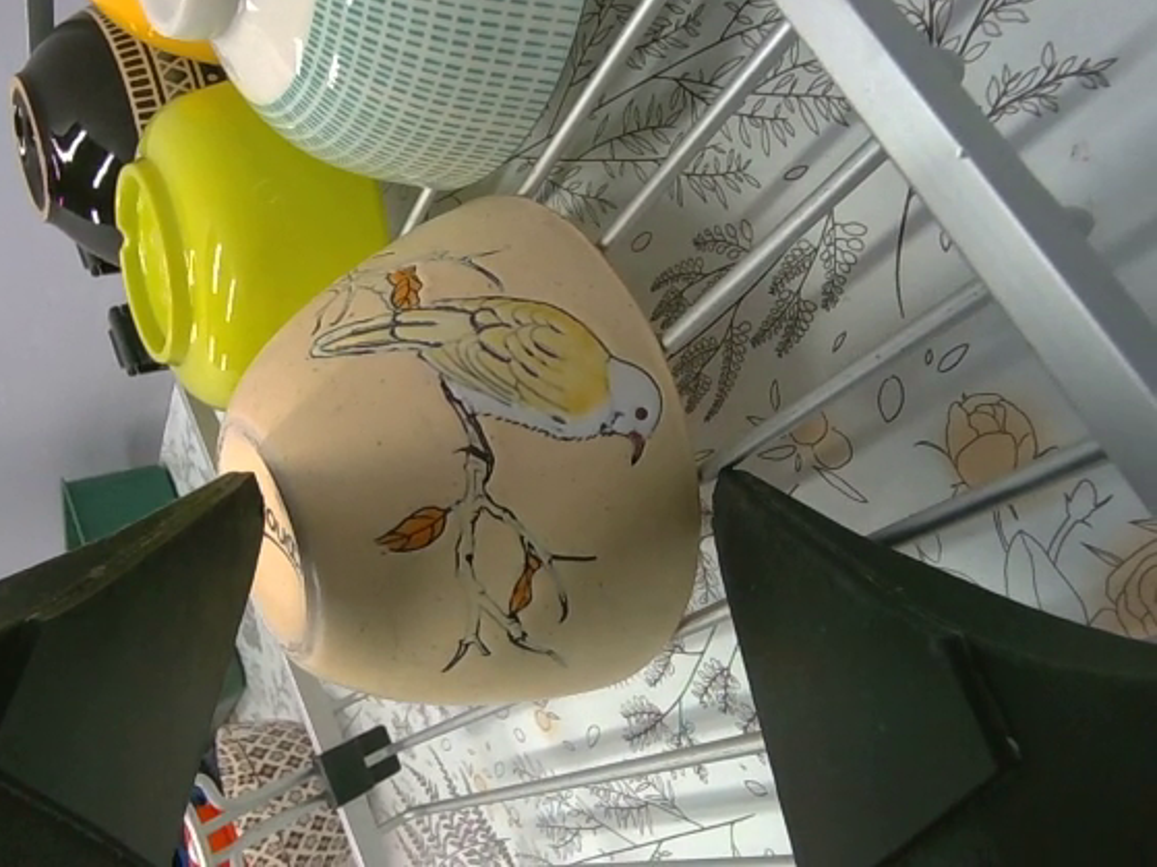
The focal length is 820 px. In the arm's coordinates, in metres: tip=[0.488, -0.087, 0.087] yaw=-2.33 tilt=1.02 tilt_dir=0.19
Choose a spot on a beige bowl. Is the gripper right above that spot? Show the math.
Beige bowl: pixel (460, 431)
Going straight down, the gripper lands at: (488, 484)
Offset right in the image: about 0.003 m
Offset up in the image: about 0.014 m
Image right, in the arm's axes = (cos(yaw), sin(yaw)) = (cos(-2.33), sin(-2.33)) = (-0.688, -0.725)
Image up, in the arm's axes = (-sin(yaw), cos(yaw)) = (0.725, -0.688)
Move = offset right * image right + offset up * image up = 0.003 * (-0.688, -0.725) + 0.014 * (0.725, -0.688) = (0.008, -0.012) m
Goal = tip + move = (0.488, -0.087) + (0.008, -0.012) = (0.496, -0.099) m
Length of the move = sqrt(0.008^2 + (-0.012)^2) = 0.014 m
Lined up (within 0.02 m)? 0.014 < 0.02, so yes
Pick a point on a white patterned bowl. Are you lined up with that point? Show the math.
White patterned bowl: pixel (392, 17)
Going straight down, the gripper lands at: (488, 484)
Offset right in the image: about -0.023 m
Offset up in the image: about 0.080 m
Image right, in the arm's axes = (cos(yaw), sin(yaw)) = (cos(-2.33), sin(-2.33)) = (-0.688, -0.725)
Image up, in the arm's axes = (-sin(yaw), cos(yaw)) = (0.725, -0.688)
Move = offset right * image right + offset up * image up = -0.023 * (-0.688, -0.725) + 0.080 * (0.725, -0.688) = (0.074, -0.038) m
Goal = tip + move = (0.488, -0.087) + (0.074, -0.038) = (0.562, -0.125) m
Length of the move = sqrt(0.074^2 + (-0.038)^2) = 0.083 m
Lined up (within 0.02 m)? 0.083 >= 0.02, so no
